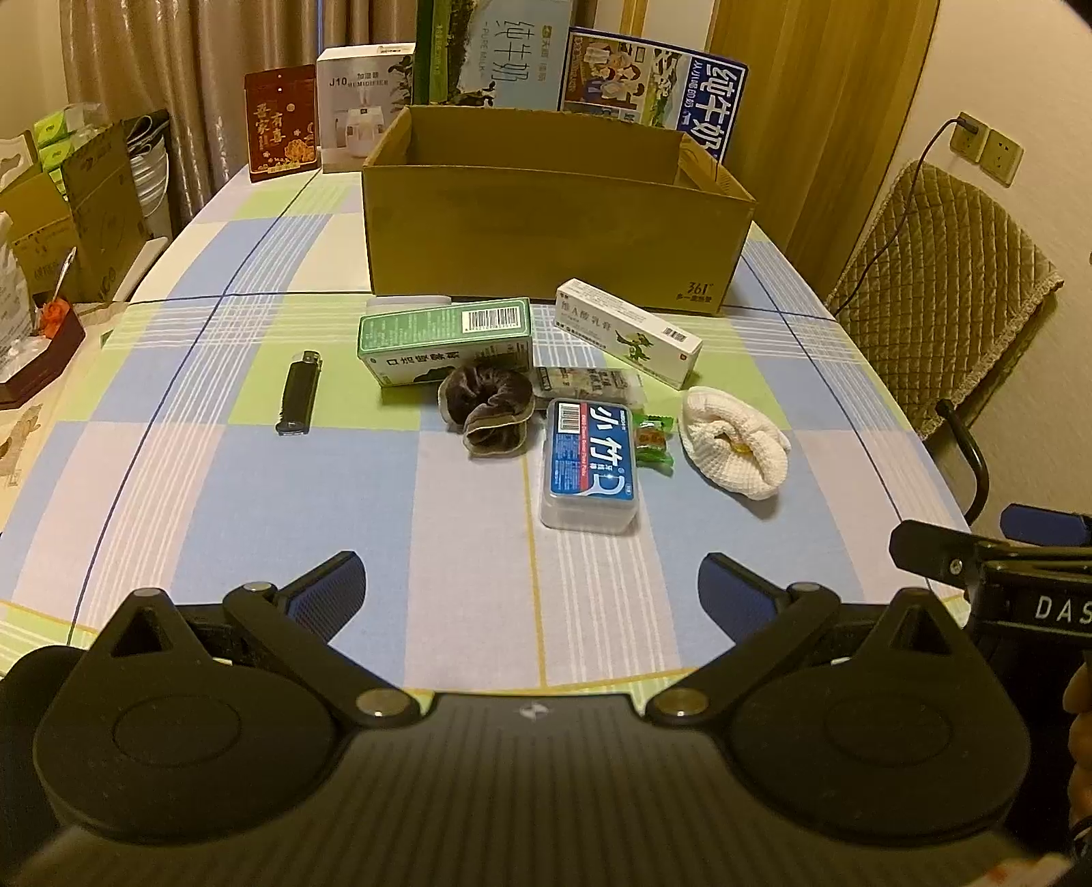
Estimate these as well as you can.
Input: From the middle of the image, which direction, left or right, should a sideways sweep go so that it meets the white knitted cloth seen at [734, 445] on its way to the border?
Output: right
Input: If air were blown at the white knitted cloth seen at [734, 445] from the photo's middle outward, which way would the white knitted cloth seen at [734, 445] be pushed, right or left?
Output: right
